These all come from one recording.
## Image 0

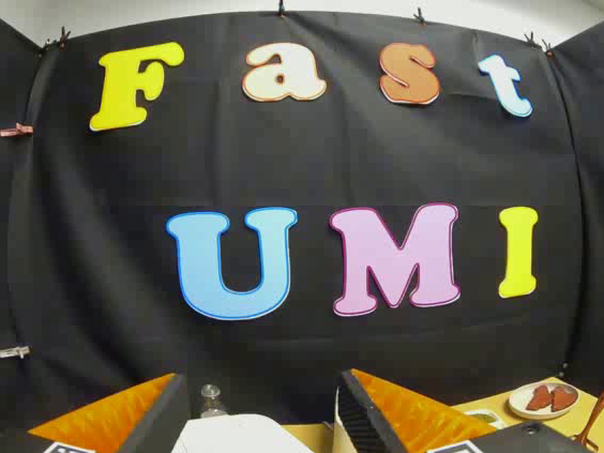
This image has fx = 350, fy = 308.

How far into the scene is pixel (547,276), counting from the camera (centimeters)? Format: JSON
{"estimate_cm": 83.4}
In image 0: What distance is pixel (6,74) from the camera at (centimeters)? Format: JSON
{"estimate_cm": 65.7}
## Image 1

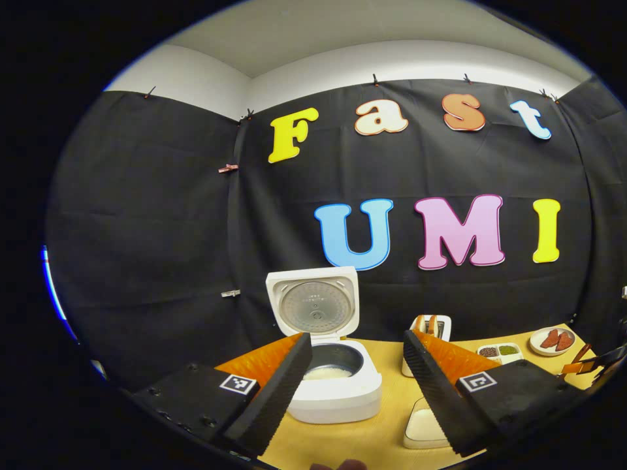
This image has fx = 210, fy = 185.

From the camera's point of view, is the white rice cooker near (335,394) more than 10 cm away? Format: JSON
{"estimate": true}
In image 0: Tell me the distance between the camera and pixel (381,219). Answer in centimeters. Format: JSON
{"estimate_cm": 85.8}
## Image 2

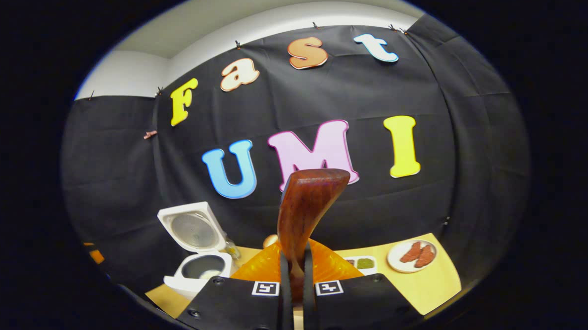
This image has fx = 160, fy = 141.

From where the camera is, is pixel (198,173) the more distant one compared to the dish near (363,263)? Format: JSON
{"estimate": true}
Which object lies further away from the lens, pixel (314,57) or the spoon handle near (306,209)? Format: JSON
{"estimate": "pixel (314,57)"}
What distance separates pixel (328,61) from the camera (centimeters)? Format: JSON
{"estimate_cm": 61.9}
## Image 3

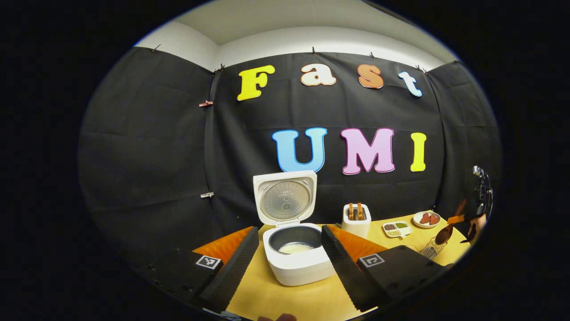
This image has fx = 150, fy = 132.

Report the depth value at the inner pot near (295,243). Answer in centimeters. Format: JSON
{"estimate_cm": 52.2}
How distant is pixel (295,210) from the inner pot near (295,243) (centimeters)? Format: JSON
{"estimate_cm": 17.1}
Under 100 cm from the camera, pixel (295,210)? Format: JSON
{"estimate": true}
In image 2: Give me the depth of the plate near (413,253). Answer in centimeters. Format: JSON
{"estimate_cm": 37.3}
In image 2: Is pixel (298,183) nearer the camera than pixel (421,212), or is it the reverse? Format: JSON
{"estimate": "pixel (298,183)"}
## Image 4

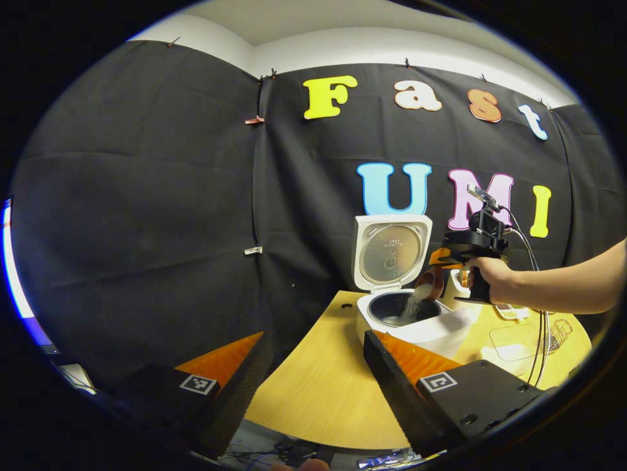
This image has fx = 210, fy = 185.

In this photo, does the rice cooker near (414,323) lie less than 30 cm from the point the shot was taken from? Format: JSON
{"estimate": false}
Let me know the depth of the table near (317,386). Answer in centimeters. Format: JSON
{"estimate_cm": 37.4}
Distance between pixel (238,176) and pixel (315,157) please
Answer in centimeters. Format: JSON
{"estimate_cm": 37.1}
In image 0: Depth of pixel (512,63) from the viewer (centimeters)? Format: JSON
{"estimate_cm": 92.9}
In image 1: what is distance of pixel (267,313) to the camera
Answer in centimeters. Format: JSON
{"estimate_cm": 102.3}
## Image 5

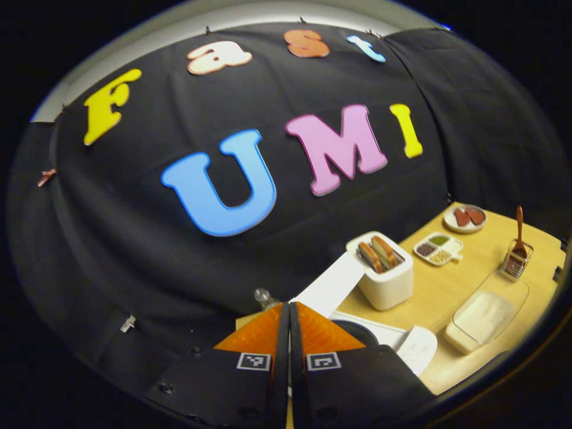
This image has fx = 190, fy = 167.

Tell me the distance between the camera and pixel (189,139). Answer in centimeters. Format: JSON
{"estimate_cm": 48.4}
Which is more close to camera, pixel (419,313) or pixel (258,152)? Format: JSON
{"estimate": "pixel (419,313)"}
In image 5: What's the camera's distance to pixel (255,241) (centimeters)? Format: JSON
{"estimate_cm": 59.3}
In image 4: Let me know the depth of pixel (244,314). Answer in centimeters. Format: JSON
{"estimate_cm": 89.4}
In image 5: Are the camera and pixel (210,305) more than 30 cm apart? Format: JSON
{"estimate": true}
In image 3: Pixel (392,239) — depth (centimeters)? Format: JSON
{"estimate_cm": 44.3}
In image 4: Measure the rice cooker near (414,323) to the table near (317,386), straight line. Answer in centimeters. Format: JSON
{"estimate_cm": 28.0}
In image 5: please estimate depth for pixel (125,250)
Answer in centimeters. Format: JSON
{"estimate_cm": 46.7}
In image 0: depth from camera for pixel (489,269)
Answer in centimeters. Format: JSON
{"estimate_cm": 83.3}
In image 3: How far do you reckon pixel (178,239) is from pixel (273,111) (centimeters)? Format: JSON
{"estimate_cm": 109.3}
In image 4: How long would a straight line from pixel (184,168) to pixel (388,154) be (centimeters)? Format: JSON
{"estimate_cm": 82.8}
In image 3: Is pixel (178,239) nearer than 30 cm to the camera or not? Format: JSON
{"estimate": false}
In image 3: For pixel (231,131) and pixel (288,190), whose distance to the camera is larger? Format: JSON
{"estimate": "pixel (231,131)"}
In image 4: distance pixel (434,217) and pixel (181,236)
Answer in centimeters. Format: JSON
{"estimate_cm": 101.0}
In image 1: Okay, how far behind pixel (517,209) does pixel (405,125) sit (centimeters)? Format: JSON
{"estimate_cm": 23.1}
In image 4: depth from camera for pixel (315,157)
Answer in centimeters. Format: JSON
{"estimate_cm": 91.9}
